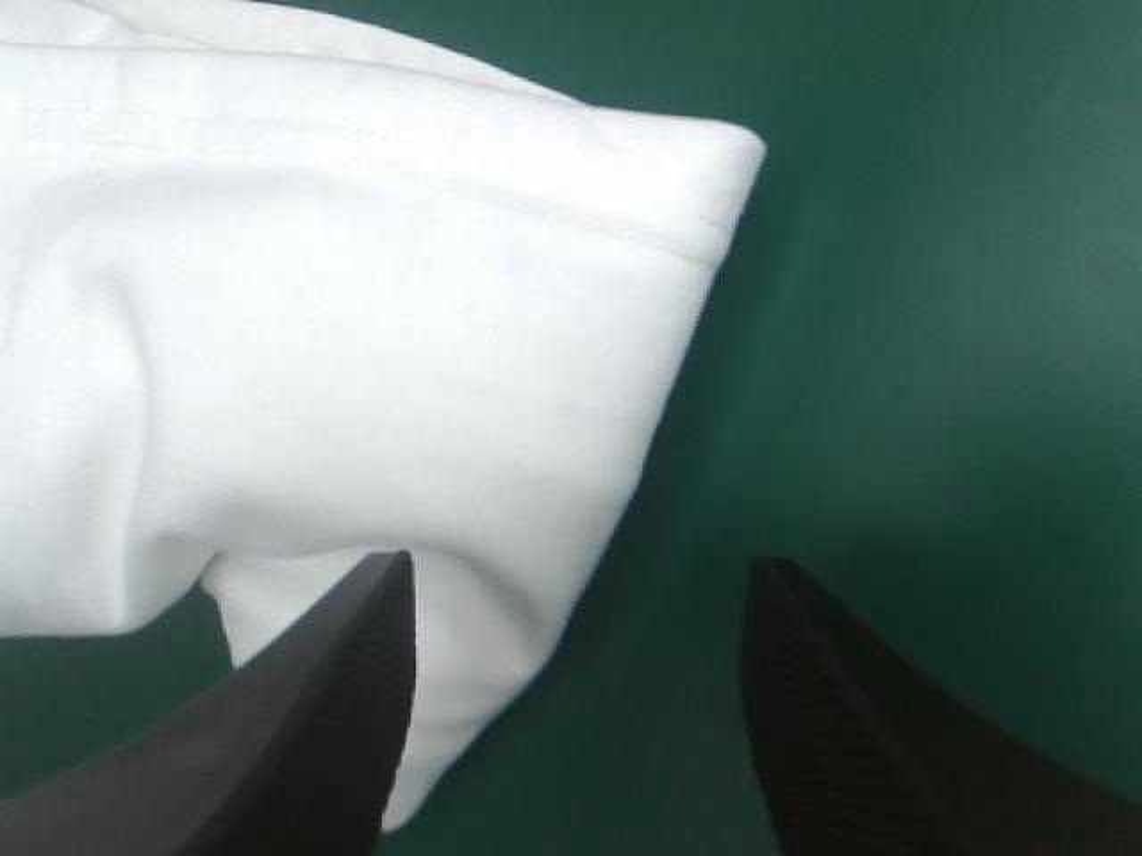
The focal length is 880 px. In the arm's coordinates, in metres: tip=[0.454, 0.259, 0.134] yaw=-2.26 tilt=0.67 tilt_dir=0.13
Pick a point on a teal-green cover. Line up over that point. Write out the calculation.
Teal-green cover: at (926, 359)
Spot straight below the gripper: (695, 582)
Offset right in the picture ≈ 0.040 m
Offset up in the picture ≈ 0.039 m
Picture right, in the arm's axes = (cos(yaw), sin(yaw)) = (cos(-2.26), sin(-2.26)) = (-0.636, -0.772)
Picture up, in the arm's axes = (-sin(yaw), cos(yaw)) = (0.772, -0.636)
Move = offset right × picture right + offset up × picture up = 0.040 × (-0.636, -0.772) + 0.039 × (0.772, -0.636) = (0.005, -0.056) m
New position = tip + move = (0.454, 0.259) + (0.005, -0.056) = (0.459, 0.203) m
Length of the move = √(0.005² + (-0.056)²) = 0.056 m
Lined up to begin with (within 0.02 m)? 0.056 ≥ 0.02, so no
